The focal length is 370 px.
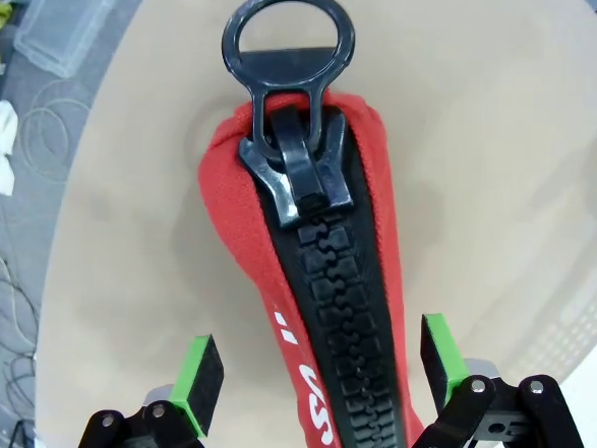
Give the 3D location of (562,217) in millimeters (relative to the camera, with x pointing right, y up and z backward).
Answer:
(173, 5, -199)

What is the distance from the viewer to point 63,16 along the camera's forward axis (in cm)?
87.5

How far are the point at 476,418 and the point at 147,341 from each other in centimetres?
21.4

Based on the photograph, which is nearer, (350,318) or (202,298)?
(350,318)

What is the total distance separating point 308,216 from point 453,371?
6.0cm

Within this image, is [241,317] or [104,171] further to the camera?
[241,317]

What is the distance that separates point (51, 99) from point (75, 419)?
1.097 meters

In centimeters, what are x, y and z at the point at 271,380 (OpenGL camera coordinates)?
(-1.9, -10.9, -24.1)

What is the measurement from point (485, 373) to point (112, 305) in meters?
0.215

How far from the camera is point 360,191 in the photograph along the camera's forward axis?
0.317 feet

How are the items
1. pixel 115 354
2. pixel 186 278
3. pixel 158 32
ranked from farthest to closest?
pixel 115 354, pixel 186 278, pixel 158 32

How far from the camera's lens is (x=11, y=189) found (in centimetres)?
105.8

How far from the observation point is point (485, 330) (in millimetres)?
229

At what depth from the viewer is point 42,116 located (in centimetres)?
98.5

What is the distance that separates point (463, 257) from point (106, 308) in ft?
0.751

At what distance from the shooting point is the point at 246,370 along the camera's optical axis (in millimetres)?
237

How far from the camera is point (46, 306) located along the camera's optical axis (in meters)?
0.216

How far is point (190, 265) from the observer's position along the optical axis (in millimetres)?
206

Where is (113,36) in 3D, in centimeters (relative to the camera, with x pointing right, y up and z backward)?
(-56.0, 57.5, -92.5)

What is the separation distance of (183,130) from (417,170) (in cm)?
12.3

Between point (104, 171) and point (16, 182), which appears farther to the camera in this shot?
point (16, 182)

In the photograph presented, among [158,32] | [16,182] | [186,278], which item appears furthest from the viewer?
[16,182]

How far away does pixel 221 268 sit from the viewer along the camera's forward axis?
207 millimetres
